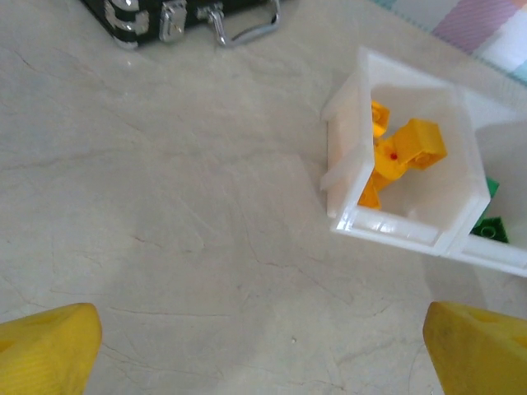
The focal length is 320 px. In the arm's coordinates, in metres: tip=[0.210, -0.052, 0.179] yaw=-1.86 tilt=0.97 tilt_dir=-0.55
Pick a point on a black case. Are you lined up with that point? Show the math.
Black case: pixel (136, 22)
Where the gripper would land if lowered straight down: (178, 344)
Gap right in the image ≈ -0.071 m
Gap up in the image ≈ 0.260 m
Image right, in the arm's axes = (cos(yaw), sin(yaw)) = (cos(-1.86), sin(-1.86)) = (-0.285, -0.958)
Image up, in the arm's axes = (-sin(yaw), cos(yaw)) = (0.958, -0.285)
Move = gap right × image right + gap up × image up = -0.071 × (-0.285, -0.958) + 0.260 × (0.958, -0.285) = (0.269, -0.006) m
Goal = tip + move = (0.210, -0.052) + (0.269, -0.006) = (0.479, -0.058) m
Length of the move = √(0.269² + (-0.006)²) = 0.269 m
Lined up (within 0.02 m)? 0.269 ≥ 0.02, so no
